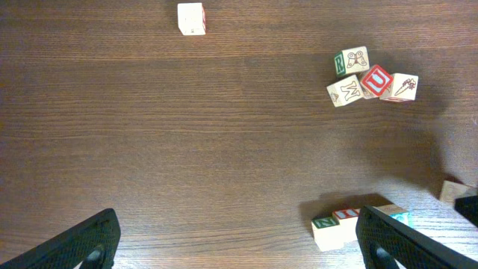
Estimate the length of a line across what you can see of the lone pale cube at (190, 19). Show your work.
Physical span ~ 3.4 cm
Edges: (178, 19), (205, 19)
Span in pixels = 205 - 178 = 27 px
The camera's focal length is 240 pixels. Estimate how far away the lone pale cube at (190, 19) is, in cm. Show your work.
Depth = focal length * physical span / span in pixels = 240 * 3.4 / 27 = 30.2 cm
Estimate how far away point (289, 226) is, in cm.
34.2
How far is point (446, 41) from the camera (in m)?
0.331
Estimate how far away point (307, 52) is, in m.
0.333
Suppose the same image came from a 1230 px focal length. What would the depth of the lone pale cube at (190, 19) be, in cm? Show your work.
Depth = focal length * physical span / span in pixels = 1230 * 3.4 / 27 = 154.9 cm
